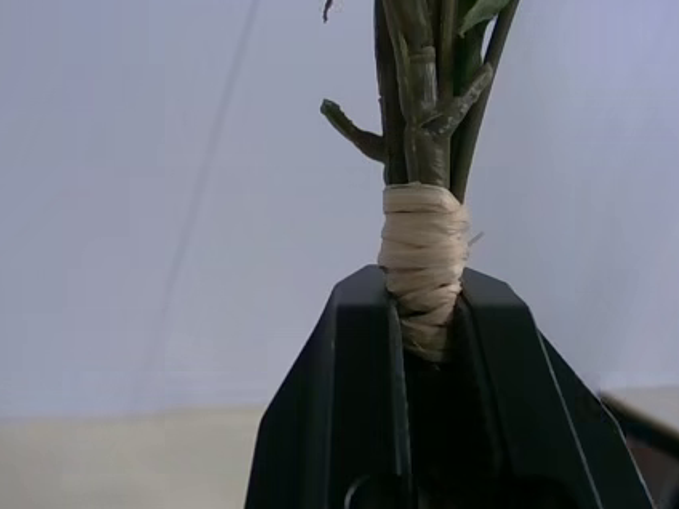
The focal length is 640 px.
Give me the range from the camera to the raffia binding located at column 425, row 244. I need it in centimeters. 8.0
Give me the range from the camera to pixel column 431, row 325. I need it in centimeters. 7.9
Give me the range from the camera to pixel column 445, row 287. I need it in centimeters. 8.0
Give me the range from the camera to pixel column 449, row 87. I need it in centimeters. 8.0
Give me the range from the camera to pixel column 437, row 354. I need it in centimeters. 7.9
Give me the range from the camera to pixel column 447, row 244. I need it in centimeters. 8.0
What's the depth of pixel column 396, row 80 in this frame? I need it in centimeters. 8.2
